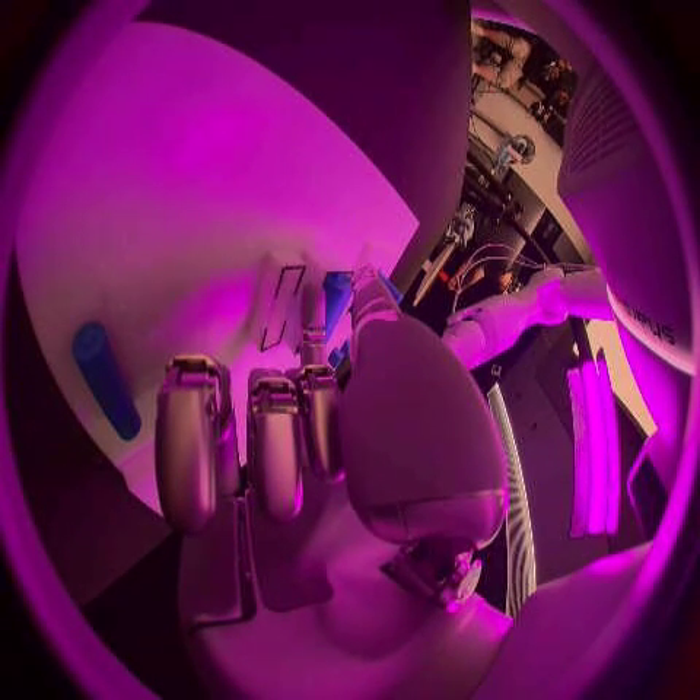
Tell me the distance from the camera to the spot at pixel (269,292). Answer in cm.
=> approx. 10.8 centimeters
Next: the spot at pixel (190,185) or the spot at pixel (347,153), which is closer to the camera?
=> the spot at pixel (190,185)
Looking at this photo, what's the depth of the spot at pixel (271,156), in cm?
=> approx. 6.5 centimeters
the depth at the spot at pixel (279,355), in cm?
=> approx. 17.8 centimeters
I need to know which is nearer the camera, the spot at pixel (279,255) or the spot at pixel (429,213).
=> the spot at pixel (279,255)
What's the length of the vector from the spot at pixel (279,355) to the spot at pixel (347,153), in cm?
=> approx. 14.3 centimeters
